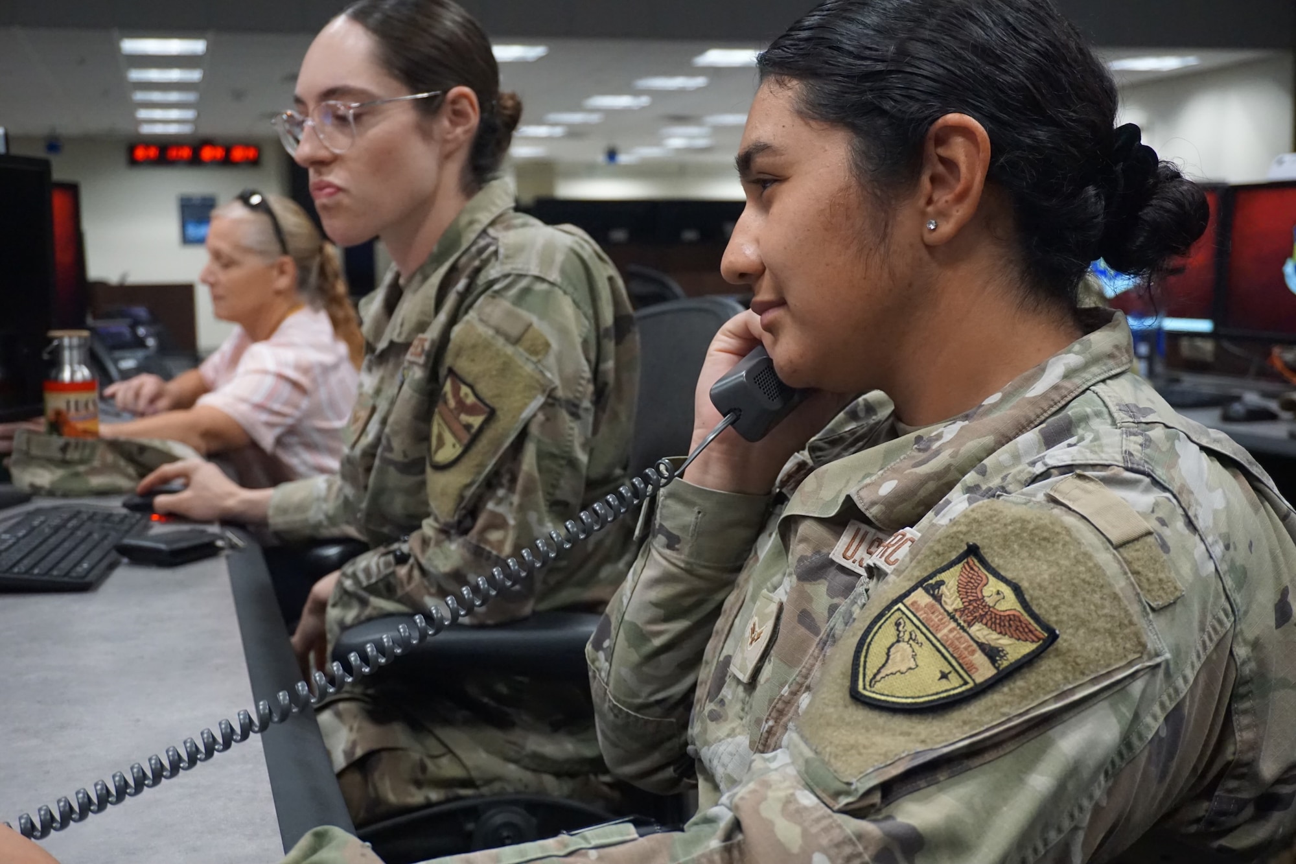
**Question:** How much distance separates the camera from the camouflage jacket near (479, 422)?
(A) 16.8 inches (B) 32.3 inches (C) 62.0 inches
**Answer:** C

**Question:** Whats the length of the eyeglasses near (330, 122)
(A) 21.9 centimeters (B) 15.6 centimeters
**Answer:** B

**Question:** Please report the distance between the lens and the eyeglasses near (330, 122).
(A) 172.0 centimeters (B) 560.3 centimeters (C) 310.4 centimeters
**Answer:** A

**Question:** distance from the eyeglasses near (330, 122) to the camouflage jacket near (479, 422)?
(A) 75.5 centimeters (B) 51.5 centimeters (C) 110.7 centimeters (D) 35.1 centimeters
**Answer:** D

